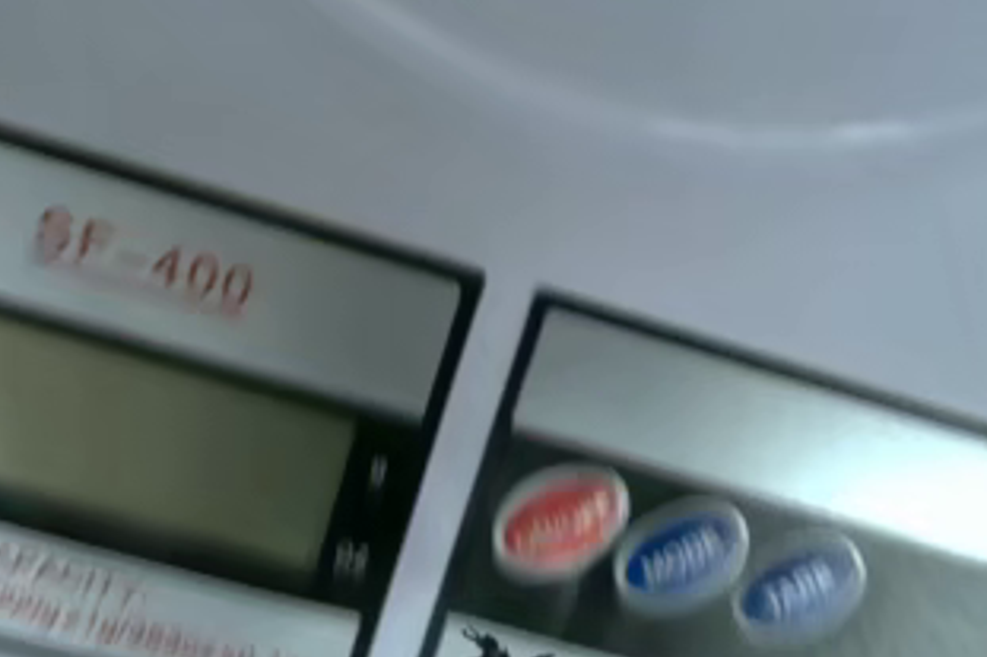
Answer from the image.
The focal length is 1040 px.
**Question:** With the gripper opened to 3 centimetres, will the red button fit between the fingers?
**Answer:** Yes

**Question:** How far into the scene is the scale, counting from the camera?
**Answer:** 11.0 centimetres

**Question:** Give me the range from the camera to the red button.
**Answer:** 11.6 centimetres

